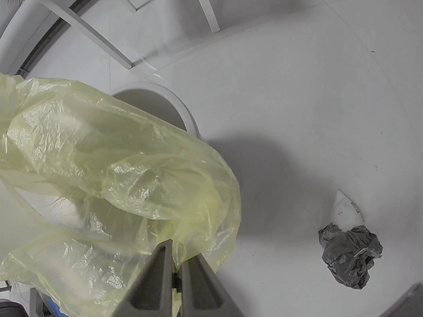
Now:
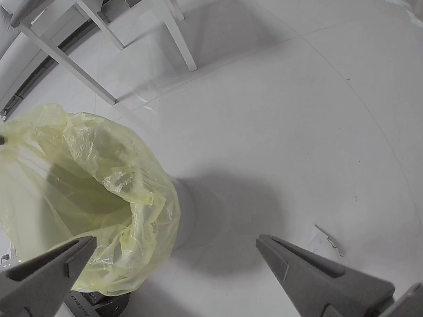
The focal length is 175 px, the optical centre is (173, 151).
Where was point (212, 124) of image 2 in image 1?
[238, 86]
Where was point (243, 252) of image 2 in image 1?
[270, 215]
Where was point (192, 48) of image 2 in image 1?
[213, 9]
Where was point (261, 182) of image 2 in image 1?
[289, 146]
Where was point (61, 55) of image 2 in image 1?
[74, 16]
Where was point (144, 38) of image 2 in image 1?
[156, 0]
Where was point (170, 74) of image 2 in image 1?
[190, 35]
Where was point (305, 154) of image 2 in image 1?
[332, 121]
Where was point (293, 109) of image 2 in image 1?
[321, 76]
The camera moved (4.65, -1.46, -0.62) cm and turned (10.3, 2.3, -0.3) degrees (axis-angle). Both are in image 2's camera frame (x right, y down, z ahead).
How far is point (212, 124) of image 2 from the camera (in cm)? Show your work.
Match in image 1: (238, 86)
Lens distortion: too large to triangulate
Depth by eye ≈ 43.6 cm
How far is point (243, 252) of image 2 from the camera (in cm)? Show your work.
Match in image 1: (270, 215)
Lens distortion: too large to triangulate
Depth by eye ≈ 30.5 cm
